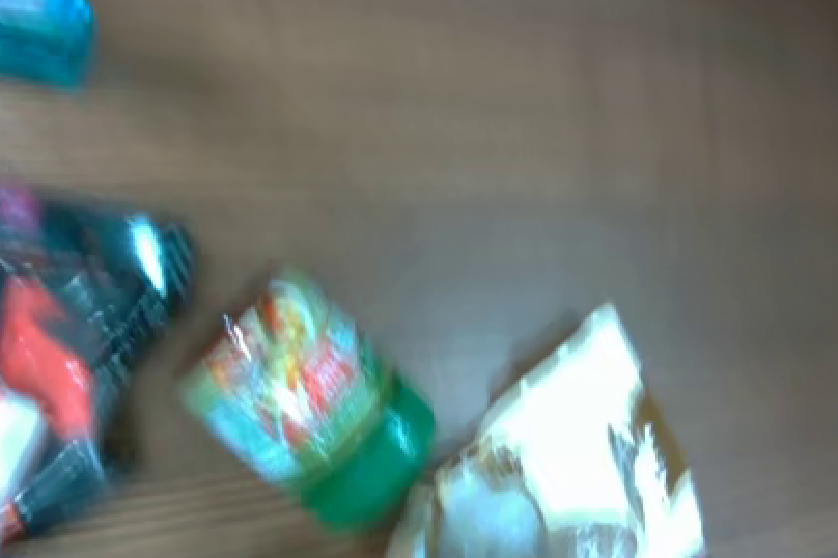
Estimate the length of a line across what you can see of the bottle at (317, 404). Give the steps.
Physical size ≈ 6.2 cm
Edges: (254, 468), (373, 349)
Size in the image = sqrt((373 - 254)^2 + (468 - 349)^2) = 168 px
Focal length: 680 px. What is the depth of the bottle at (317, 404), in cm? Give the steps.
Depth = focal length * physical size / size in the image = 680 * 6.2 / 168 = 25.1 cm
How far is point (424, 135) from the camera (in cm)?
35.1
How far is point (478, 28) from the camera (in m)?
0.38
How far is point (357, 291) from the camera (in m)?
0.32
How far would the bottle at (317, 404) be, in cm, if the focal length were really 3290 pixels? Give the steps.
Depth = focal length * physical size / size in the image = 3290 * 6.2 / 168 = 121.4 cm
